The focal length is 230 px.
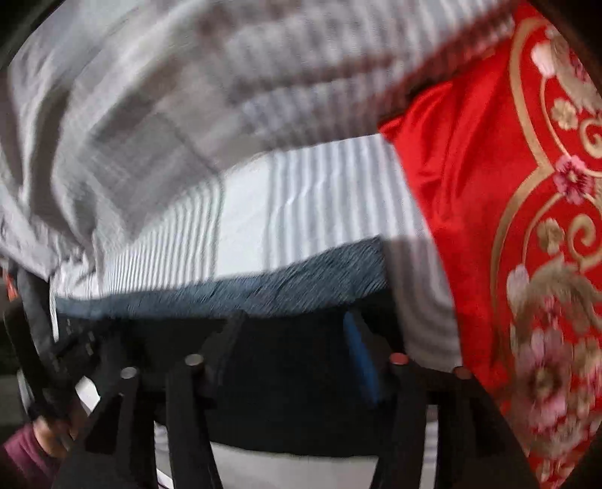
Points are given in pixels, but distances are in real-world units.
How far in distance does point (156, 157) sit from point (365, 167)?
19.7cm

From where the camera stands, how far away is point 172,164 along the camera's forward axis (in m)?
0.197

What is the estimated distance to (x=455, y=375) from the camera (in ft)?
0.203

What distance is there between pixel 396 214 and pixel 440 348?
88 millimetres

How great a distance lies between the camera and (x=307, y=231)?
14.4 centimetres

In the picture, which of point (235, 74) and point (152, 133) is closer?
point (235, 74)

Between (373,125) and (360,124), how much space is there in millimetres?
11

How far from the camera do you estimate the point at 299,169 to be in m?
0.159

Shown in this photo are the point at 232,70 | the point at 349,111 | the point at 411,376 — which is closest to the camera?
the point at 411,376

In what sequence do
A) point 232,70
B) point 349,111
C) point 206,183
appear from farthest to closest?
point 206,183
point 349,111
point 232,70

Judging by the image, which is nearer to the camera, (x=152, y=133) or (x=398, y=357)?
(x=398, y=357)

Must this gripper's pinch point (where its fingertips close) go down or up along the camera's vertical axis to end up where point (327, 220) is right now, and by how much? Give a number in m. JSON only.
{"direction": "up", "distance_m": 0.060}

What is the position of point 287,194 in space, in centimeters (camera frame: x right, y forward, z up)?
(-0.8, 15.7, 4.5)

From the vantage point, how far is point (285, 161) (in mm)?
166

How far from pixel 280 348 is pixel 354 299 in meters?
0.054

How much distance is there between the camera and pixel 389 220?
0.417 feet

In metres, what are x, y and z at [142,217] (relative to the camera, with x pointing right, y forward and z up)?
(-0.199, 0.242, 0.052)

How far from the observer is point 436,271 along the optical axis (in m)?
0.123

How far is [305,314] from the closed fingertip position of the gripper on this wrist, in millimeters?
8

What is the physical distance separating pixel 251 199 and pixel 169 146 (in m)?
0.107

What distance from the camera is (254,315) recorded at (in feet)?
0.482

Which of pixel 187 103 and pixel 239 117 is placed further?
pixel 239 117

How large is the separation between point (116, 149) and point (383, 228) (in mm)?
253

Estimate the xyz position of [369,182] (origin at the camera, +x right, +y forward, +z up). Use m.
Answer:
(0.045, 0.135, 0.048)

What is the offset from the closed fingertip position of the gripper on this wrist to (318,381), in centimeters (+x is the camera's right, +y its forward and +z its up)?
(1.0, -1.0, -3.5)

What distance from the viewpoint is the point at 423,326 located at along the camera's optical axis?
4.78 inches

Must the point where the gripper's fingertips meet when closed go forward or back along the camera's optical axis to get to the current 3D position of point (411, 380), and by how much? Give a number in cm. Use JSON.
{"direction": "back", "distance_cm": 6.9}
